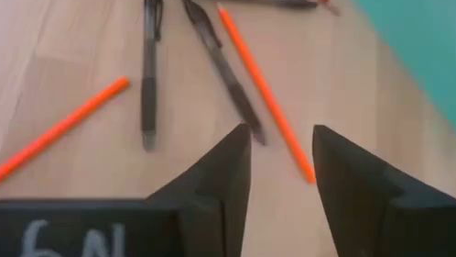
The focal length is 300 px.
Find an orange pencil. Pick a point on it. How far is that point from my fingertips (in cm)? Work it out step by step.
Where the fingertips would meet: at (286, 143), depth ≈ 10.9 cm
Orange pencil: at (250, 62), depth ≈ 24.9 cm
Forward = object depth − fingertip depth = 24.9 − 10.9 = 14.0 cm
Right of the fingertips ≈ -1.6 cm
Down from the fingertips ≈ -4.3 cm
Total distance = √(forward² + right² + down²) = √(14.0² + (-1.6)² + (-4.3)²) = 14.7 cm
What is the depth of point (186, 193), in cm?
6.0
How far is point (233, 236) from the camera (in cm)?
7.3
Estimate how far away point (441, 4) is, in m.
0.306
